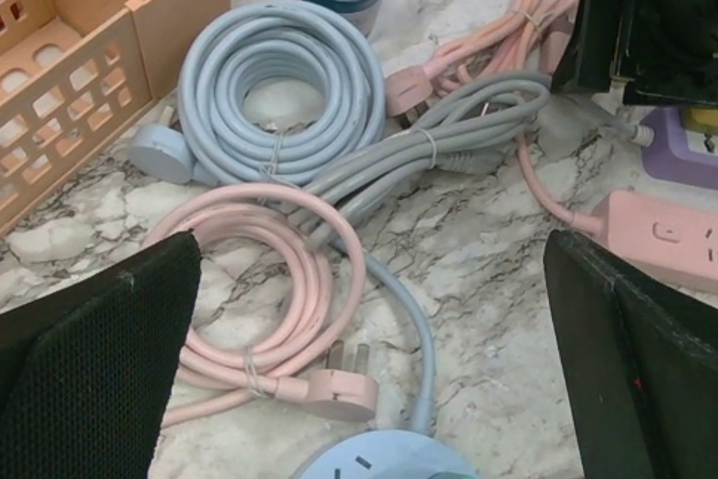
**To decrease the gap between the plug located at <343, 393> and the pink power strip located at <714, 254> by moving only the plug located at <343, 393>, do I sweep it right or left in the image? Format: JSON**
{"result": "right"}

**If this image were rotated 180 degrees, on which side of the pink power strip located at <714, 254> would the plug located at <343, 393> be, right or left? Format: JSON**
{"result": "right"}

